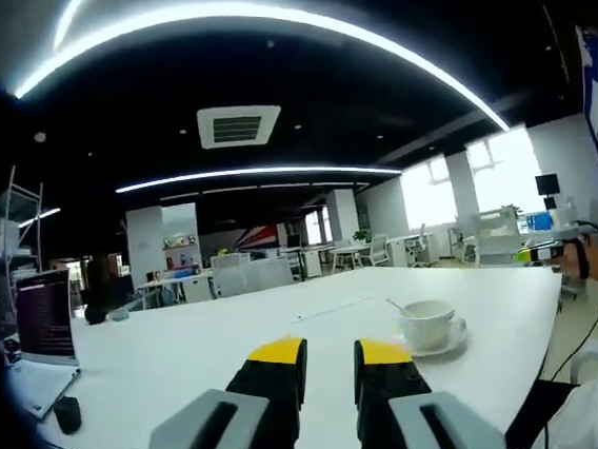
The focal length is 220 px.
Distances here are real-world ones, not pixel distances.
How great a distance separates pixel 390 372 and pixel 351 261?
15.947 ft

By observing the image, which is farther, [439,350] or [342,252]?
[342,252]

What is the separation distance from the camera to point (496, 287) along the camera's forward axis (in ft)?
1.400

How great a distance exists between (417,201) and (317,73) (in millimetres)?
4592

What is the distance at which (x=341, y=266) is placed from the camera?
5.035 meters

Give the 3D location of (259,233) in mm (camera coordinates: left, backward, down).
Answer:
(1025, -5705, 226)

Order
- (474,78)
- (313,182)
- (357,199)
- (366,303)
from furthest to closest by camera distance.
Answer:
(357,199) > (313,182) > (474,78) > (366,303)

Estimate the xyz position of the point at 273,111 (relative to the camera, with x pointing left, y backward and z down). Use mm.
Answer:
(317, -2275, -1278)

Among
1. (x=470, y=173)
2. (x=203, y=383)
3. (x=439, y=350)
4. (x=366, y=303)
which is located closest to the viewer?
(x=439, y=350)

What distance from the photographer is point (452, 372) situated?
0.203 meters

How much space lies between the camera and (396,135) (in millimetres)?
3562

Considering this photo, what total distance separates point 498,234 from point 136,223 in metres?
6.665

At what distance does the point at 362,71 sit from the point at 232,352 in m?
2.630

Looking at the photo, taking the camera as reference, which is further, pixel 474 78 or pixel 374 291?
pixel 474 78

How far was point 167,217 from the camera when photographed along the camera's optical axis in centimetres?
376.3

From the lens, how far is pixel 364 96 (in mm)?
2427

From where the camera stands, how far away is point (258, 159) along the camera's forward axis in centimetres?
389.4

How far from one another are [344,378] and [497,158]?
481.1cm

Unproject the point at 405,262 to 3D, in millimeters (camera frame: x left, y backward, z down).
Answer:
(-2233, -4231, 795)

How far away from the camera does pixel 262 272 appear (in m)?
1.306

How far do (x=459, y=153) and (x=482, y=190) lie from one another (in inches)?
39.70

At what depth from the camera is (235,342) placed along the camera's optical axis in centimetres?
49.3

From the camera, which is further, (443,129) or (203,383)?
(443,129)
